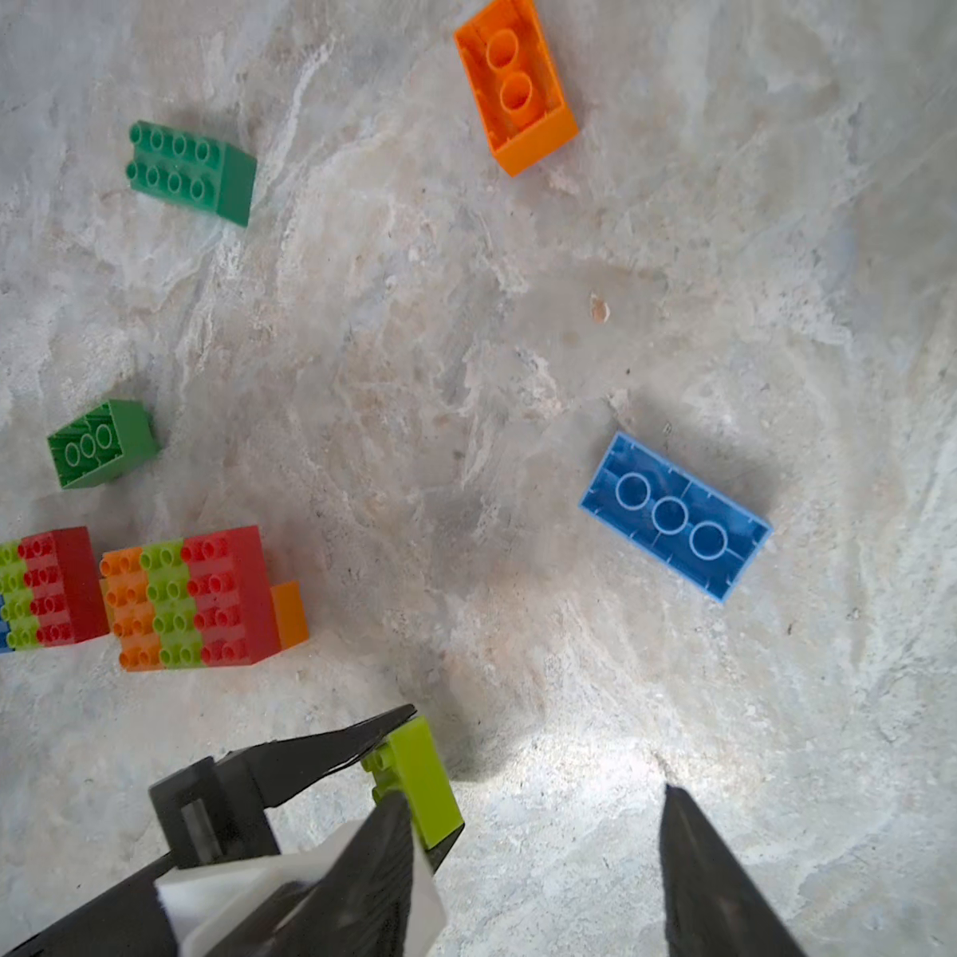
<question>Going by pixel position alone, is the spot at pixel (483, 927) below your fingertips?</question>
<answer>yes</answer>
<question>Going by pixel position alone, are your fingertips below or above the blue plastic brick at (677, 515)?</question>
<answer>below</answer>
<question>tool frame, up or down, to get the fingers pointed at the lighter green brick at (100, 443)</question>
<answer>down</answer>
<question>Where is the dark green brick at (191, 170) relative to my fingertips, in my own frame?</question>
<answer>178 millimetres to the left, 109 millimetres up, 258 millimetres forward</answer>
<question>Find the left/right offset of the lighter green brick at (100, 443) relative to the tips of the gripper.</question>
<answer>257 millimetres to the left</answer>
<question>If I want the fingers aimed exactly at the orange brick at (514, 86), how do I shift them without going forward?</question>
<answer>7 millimetres to the left, 132 millimetres up</answer>
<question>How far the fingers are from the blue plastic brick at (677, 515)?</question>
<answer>132 millimetres</answer>
